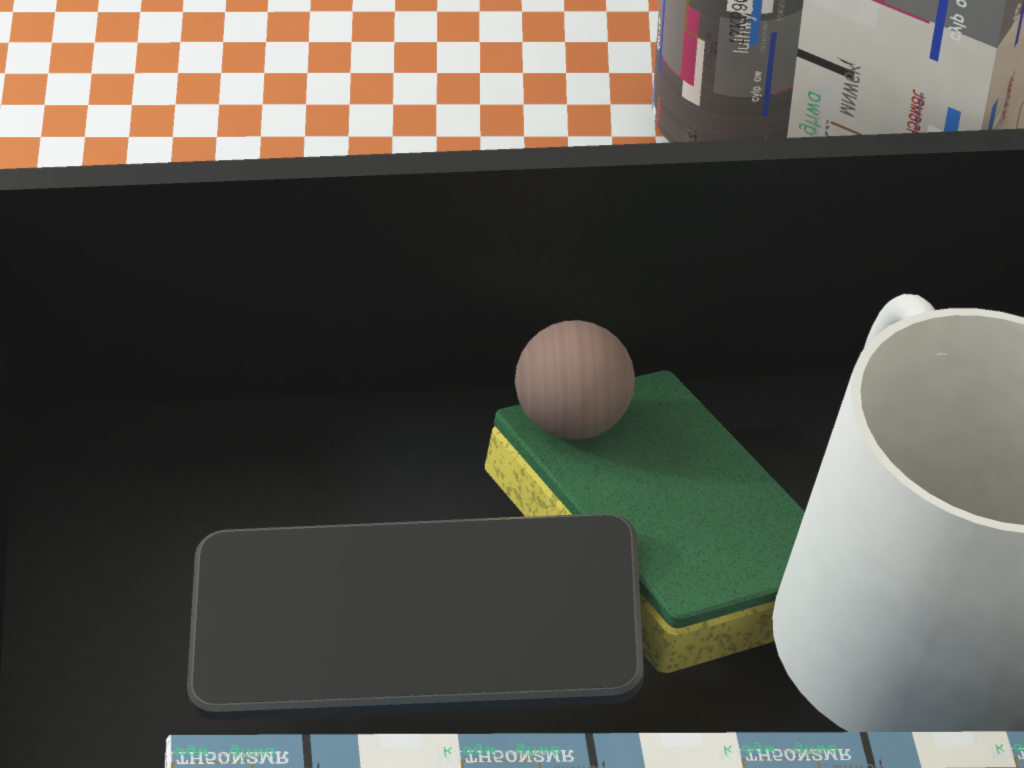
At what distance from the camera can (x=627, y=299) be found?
3.450 ft

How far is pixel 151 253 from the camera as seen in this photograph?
3.335ft

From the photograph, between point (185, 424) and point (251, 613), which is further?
point (185, 424)

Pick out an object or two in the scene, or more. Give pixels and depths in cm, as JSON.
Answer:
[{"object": "sponge", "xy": [675, 511], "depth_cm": 99.0}, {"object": "ball", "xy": [574, 380], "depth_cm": 98.5}]

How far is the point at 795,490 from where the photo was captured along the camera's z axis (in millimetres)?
1060

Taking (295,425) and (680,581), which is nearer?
(680,581)

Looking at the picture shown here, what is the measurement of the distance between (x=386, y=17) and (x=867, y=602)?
40.7cm

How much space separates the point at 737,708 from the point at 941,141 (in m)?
0.201

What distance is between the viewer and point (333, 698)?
93.3 centimetres

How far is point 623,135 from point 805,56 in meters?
0.144

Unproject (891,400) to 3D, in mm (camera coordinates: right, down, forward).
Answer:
(118, 5, 934)

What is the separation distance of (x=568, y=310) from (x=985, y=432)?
0.171 metres

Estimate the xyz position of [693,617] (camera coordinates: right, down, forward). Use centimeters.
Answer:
(5.7, 7.4, 95.1)

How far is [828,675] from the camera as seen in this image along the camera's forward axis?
92.4 cm

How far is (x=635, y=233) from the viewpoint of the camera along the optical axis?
1024 millimetres

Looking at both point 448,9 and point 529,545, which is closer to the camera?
point 529,545

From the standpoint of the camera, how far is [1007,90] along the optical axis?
1.028 metres

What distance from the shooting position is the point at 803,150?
3.285 feet
